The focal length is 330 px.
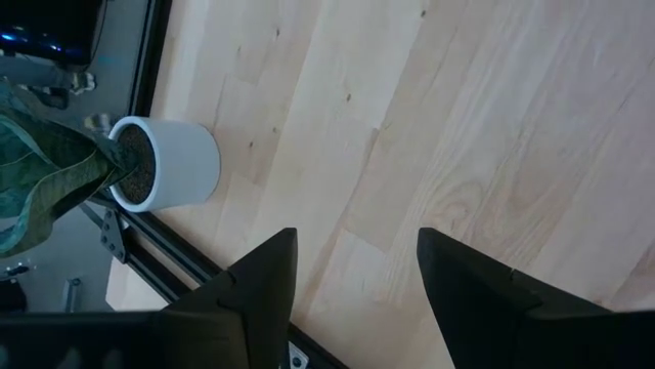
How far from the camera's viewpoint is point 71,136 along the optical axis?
0.248m

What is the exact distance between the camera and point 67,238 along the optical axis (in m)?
2.512

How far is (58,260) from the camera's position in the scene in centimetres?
261.2

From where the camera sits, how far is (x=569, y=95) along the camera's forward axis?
21.0 centimetres

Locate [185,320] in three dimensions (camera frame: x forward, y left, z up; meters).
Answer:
(0.041, 0.018, -0.017)

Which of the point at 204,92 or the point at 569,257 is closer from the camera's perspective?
the point at 569,257

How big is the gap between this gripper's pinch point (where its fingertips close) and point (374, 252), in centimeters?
18.4

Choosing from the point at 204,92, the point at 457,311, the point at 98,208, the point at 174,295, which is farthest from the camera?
the point at 98,208

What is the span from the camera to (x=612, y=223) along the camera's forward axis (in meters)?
0.205

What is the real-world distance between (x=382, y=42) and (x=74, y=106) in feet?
9.021

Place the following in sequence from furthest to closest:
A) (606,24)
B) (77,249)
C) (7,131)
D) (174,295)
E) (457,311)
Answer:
(77,249)
(174,295)
(7,131)
(606,24)
(457,311)

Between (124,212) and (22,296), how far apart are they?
363.0cm

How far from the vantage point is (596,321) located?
4.3 centimetres

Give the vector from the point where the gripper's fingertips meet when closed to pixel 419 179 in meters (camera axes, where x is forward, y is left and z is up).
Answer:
(0.153, -0.060, 0.025)

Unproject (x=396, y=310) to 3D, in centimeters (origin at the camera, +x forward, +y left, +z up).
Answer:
(28.1, -5.7, -10.4)

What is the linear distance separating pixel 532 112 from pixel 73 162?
0.339 m

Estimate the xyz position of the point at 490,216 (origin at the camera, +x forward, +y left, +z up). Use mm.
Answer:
(239, -116, -21)

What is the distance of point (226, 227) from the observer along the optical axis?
37.4 centimetres

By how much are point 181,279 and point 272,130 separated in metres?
0.228

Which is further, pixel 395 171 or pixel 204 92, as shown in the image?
pixel 204 92

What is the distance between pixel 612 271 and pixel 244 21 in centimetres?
37.1

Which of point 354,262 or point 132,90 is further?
point 132,90

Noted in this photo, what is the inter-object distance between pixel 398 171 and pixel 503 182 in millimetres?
77

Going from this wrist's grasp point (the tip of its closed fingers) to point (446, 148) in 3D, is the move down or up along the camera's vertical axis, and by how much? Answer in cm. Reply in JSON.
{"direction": "up", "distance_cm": 4.9}

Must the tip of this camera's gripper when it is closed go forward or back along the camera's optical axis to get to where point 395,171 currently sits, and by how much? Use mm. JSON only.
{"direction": "forward", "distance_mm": 162}

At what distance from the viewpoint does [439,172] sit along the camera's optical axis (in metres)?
0.254

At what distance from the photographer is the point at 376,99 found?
0.275m
